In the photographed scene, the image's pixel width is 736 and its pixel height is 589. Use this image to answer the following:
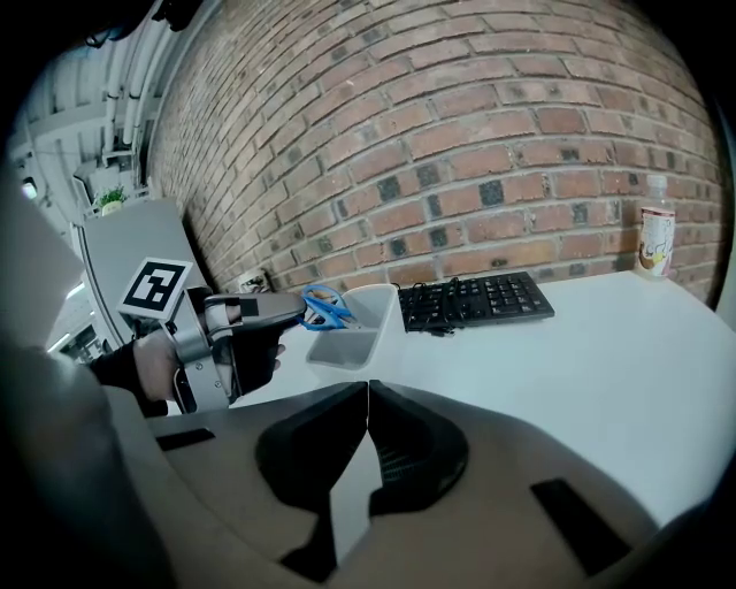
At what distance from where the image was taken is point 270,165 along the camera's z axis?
0.36 m

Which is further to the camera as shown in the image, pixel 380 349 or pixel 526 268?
pixel 526 268

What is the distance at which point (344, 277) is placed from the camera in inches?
17.11

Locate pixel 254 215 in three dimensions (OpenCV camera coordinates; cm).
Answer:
(-35.5, -24.4, 45.5)

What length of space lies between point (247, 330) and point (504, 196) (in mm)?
415

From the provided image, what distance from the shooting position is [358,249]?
0.38m

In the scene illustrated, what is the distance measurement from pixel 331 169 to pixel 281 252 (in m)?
0.28

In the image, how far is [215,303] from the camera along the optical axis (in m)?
0.13

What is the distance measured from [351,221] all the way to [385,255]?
0.349ft

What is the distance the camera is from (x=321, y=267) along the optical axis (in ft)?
1.47

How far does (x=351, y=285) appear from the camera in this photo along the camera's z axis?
0.44 meters

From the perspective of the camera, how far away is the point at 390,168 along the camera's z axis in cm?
28.2

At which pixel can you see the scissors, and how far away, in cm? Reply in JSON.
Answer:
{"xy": [322, 308], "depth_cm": 22.5}

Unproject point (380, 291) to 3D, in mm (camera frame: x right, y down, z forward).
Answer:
(14, -4, 238)

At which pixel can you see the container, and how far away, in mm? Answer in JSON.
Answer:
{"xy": [353, 335], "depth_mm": 211}

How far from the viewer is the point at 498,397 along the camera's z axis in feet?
0.43

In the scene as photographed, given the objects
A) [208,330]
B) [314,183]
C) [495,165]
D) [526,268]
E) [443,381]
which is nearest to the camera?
[208,330]

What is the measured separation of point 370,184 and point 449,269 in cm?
22.9

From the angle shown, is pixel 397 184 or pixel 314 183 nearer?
pixel 397 184
